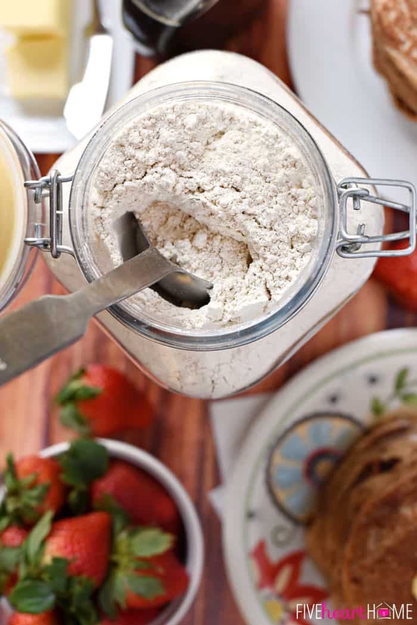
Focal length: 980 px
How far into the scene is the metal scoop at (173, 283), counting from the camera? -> roughly 38.1 cm
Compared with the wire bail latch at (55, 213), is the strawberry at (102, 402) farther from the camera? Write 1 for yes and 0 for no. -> 1
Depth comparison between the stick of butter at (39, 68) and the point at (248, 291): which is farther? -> the stick of butter at (39, 68)
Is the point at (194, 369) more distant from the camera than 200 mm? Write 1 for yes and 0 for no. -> 1
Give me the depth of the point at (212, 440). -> roughly 54.1 cm
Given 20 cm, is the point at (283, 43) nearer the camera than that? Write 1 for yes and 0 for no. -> 0
